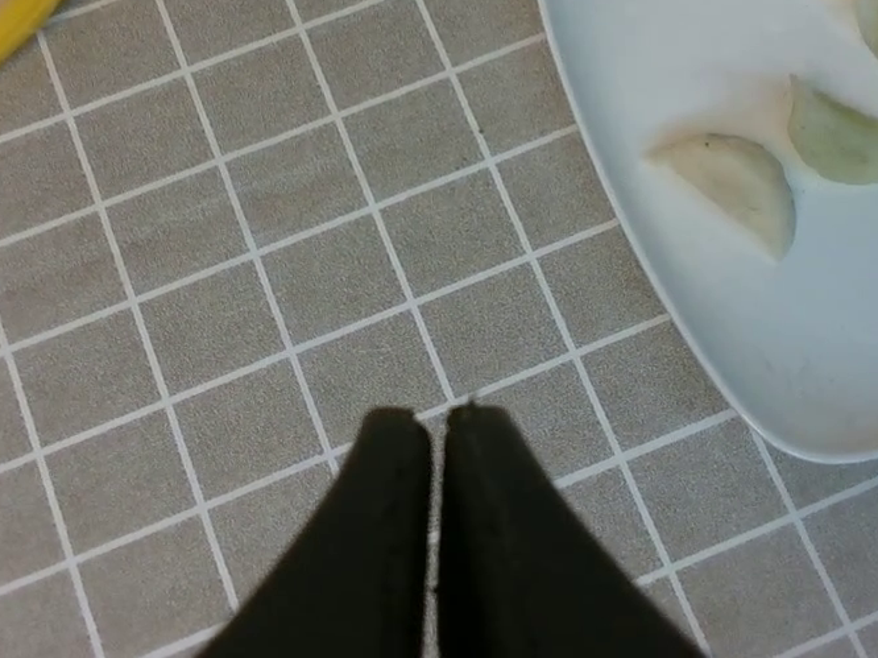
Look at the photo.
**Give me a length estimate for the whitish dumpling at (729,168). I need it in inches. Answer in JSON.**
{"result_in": 2}

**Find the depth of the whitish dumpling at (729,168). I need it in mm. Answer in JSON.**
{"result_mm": 426}

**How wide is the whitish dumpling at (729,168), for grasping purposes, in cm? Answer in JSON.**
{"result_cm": 3}

